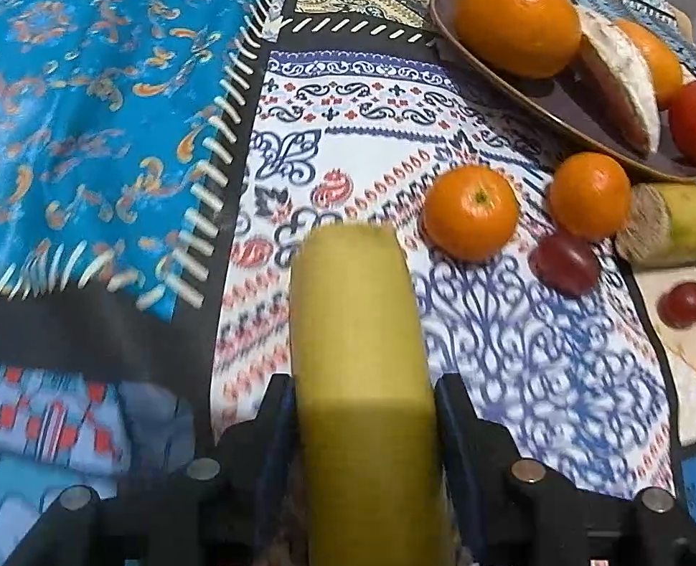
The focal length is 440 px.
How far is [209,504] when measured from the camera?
0.230ft

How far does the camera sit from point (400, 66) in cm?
19.1

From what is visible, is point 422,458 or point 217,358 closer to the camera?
point 422,458

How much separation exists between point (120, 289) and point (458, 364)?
0.11 m

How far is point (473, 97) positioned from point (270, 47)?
0.10 meters

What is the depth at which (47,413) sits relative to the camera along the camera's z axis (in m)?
0.11

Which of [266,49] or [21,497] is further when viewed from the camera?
[266,49]

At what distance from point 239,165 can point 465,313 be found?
0.10 m

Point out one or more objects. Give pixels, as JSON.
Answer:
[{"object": "plate", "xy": [513, 88]}]

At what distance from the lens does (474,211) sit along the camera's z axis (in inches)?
5.48

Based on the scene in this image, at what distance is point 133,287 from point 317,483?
7.5 centimetres

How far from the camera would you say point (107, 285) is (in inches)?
4.40

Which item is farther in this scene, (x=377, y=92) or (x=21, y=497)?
(x=377, y=92)

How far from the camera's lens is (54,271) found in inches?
4.60

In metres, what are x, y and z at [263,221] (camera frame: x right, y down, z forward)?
(-0.030, -0.022, 0.153)

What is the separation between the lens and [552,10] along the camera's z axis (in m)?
0.15

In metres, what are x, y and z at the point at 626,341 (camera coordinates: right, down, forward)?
(0.107, 0.023, 0.146)

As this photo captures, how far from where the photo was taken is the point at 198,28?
186 millimetres
